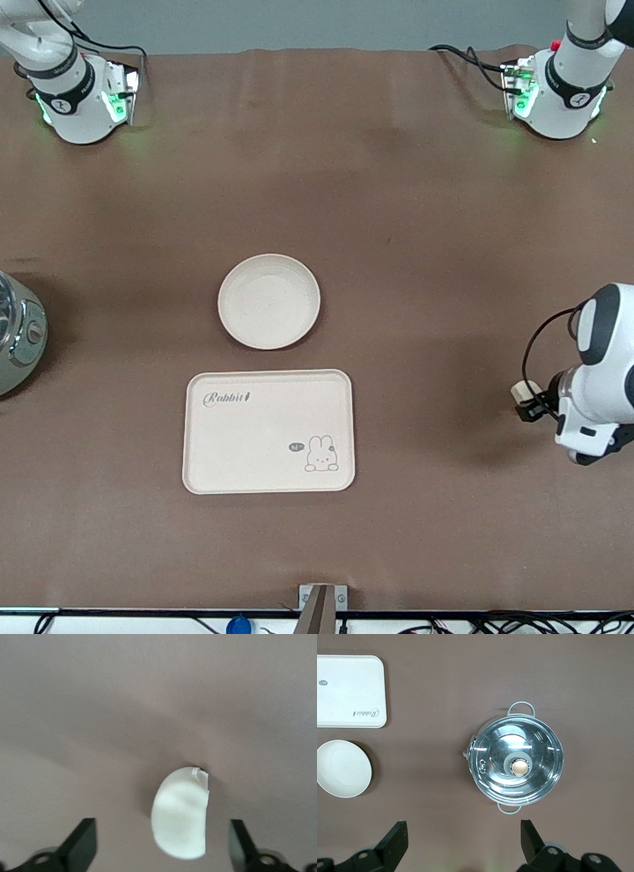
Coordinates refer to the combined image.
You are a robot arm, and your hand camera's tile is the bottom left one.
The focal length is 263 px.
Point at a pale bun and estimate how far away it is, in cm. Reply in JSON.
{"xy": [180, 813], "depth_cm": 19.1}
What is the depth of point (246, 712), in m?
0.20
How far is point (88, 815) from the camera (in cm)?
23.6
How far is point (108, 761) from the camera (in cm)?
21.9
